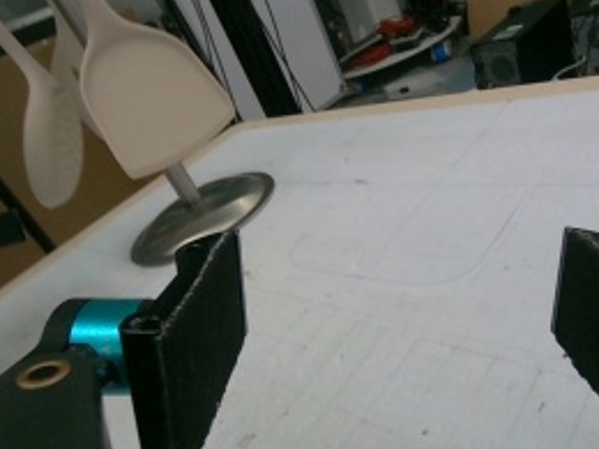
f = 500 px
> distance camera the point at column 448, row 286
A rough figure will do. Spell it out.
twenty-five centimetres
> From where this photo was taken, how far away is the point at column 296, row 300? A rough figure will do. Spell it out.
thirty centimetres
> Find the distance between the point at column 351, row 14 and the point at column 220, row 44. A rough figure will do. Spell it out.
one hundred seventy-four centimetres
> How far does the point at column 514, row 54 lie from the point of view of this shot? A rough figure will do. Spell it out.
one hundred fifty-two centimetres
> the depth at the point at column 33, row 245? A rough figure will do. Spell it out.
one hundred eighty-eight centimetres
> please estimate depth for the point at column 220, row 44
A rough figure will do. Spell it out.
one hundred sixty-five centimetres
